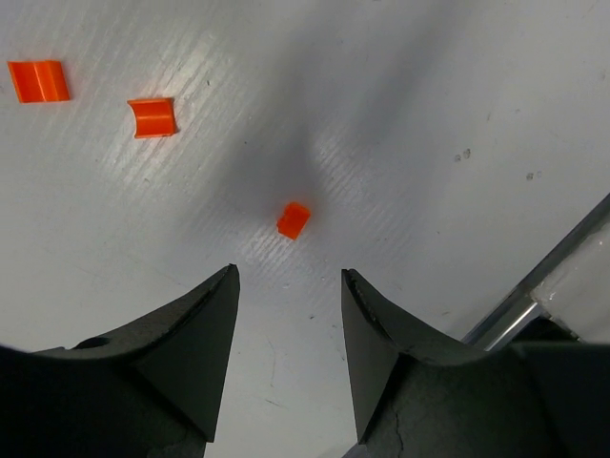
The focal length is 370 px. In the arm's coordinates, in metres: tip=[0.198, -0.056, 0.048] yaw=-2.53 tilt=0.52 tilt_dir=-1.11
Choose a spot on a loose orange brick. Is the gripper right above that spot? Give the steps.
Loose orange brick: pixel (294, 219)
Spot straight below the gripper: (285, 237)
Offset right in the picture ≈ 0.004 m
Offset up in the picture ≈ 0.009 m
Picture right, in the arm's axes = (cos(yaw), sin(yaw)) = (cos(-2.53), sin(-2.53)) = (-0.819, -0.574)
Picture up, in the arm's axes = (-sin(yaw), cos(yaw)) = (0.574, -0.819)
Move = offset right × picture right + offset up × picture up = 0.004 × (-0.819, -0.574) + 0.009 × (0.574, -0.819) = (0.002, -0.010) m
New position = tip + move = (0.198, -0.056) + (0.002, -0.010) = (0.200, -0.066) m
Distance to move = √(0.002² + (-0.010)²) = 0.010 m
Lined up (within 0.02 m)? 0.010 < 0.02, so yes
